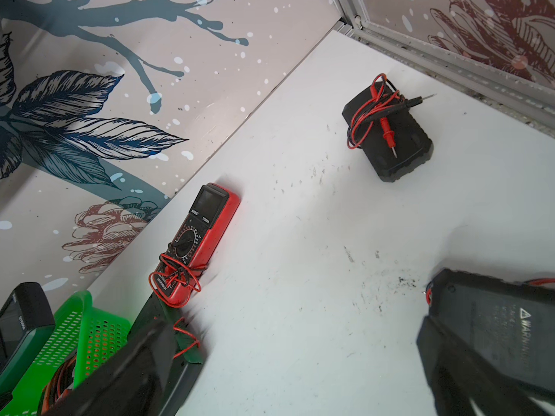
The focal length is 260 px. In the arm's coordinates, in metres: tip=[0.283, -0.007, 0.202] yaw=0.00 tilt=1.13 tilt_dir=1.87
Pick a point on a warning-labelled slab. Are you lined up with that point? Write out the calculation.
Warning-labelled slab: at (544, 334)
Spot straight below the gripper: (410, 352)
Error right in the picture ≈ 0.092 m
Error up in the picture ≈ 0.006 m
Picture right, in the arm's axes = (cos(yaw), sin(yaw)) = (cos(0.00), sin(0.00)) = (1.000, 0.000)
Picture up, in the arm's axes = (-sin(yaw), cos(yaw)) = (0.000, 1.000)
Move = error right × picture right + error up × picture up = 0.092 × (1.000, 0.000) + 0.006 × (0.000, 1.000) = (0.092, 0.006) m
New position = tip + move = (0.283, -0.007) + (0.092, 0.006) = (0.375, -0.001) m
Distance to move = √(0.092² + 0.006²) = 0.092 m
Lined up (within 0.02 m)? 0.092 ≥ 0.02, so no
